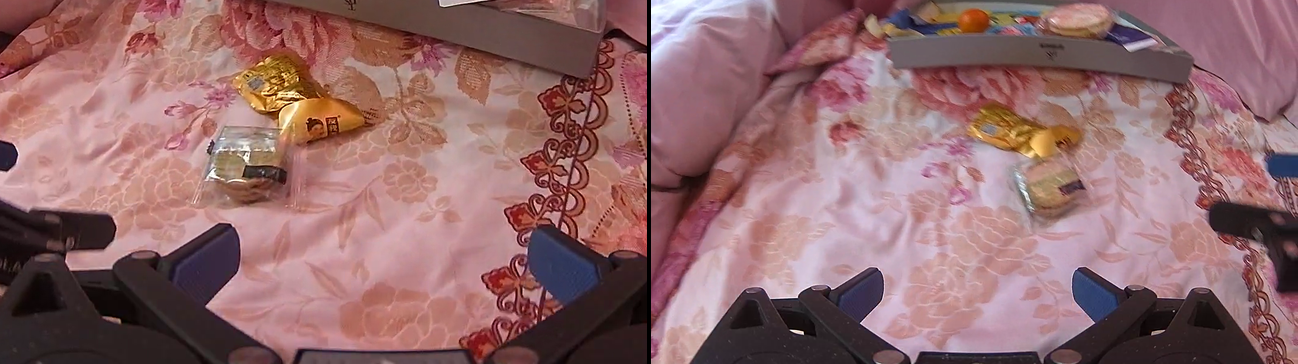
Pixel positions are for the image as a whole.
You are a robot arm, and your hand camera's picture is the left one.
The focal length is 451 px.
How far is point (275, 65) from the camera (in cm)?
36.3
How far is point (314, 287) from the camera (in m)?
0.23
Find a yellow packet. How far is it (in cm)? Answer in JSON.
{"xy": [323, 120], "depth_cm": 32.0}
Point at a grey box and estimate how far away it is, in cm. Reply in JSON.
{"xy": [502, 35], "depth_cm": 29.5}
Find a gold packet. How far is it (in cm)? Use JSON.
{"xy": [276, 83], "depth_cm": 35.0}
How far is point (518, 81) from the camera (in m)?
0.31
